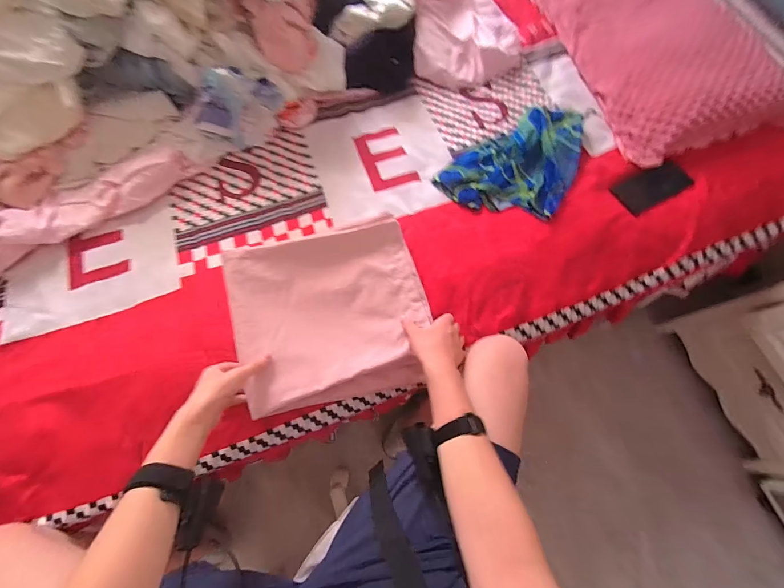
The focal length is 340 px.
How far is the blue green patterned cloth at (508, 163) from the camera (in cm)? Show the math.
Opposite edges: (433, 177), (575, 177)
Real span ≈ 30.4 cm
Apparent span = 575 - 433 = 142 px
Depth = focal length × real span / apparent span = 340 × 30.4 / 142 = 72.8 cm
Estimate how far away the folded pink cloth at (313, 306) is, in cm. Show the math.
Opposite edges: (234, 341), (426, 298)
Real span ≈ 35.4 cm
Apparent span = √((426 - 234)² + (341 - 298)²) = 197 px
Depth = focal length × real span / apparent span = 340 × 35.4 / 197 = 61.1 cm
